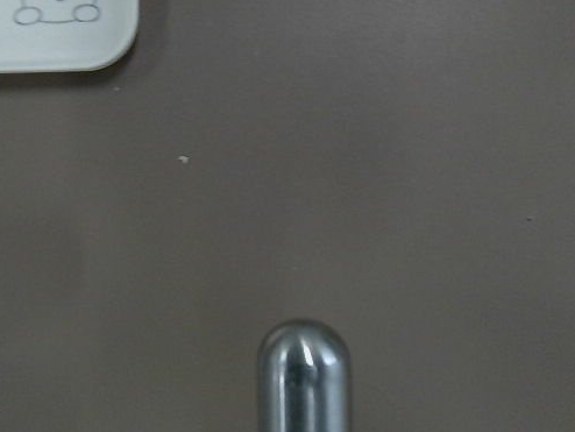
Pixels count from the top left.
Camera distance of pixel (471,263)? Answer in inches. Looks like 13.4 inches.
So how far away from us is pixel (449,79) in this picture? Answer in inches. About 13.6 inches.
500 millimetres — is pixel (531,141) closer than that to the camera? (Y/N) Y.
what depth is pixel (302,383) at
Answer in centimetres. 14.4 centimetres.
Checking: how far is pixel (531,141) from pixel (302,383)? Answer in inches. My estimate is 10.4 inches.
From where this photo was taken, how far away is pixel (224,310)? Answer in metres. The camera is 0.346 metres from pixel (224,310).
